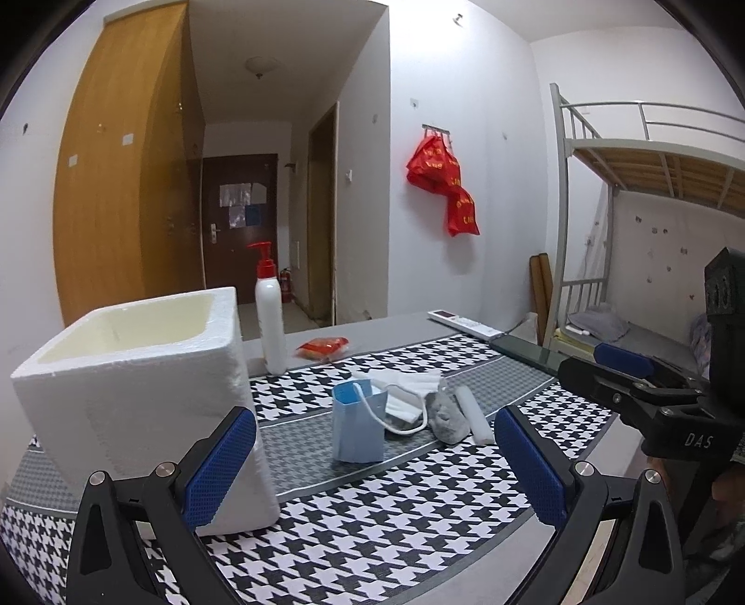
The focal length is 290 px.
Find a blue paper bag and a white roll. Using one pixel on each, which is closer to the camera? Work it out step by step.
Blue paper bag: pixel (357, 431), depth ~ 22.7 cm
White roll: pixel (475, 414), depth ~ 31.0 cm
Comparison: 22.7 < 31.0
Closer: blue paper bag
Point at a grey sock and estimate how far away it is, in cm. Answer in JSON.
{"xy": [448, 414], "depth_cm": 28.3}
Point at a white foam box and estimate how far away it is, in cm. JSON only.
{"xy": [139, 396], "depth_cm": 11.4}
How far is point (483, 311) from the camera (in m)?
1.94
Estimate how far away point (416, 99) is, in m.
1.25
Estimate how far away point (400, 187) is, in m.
1.38
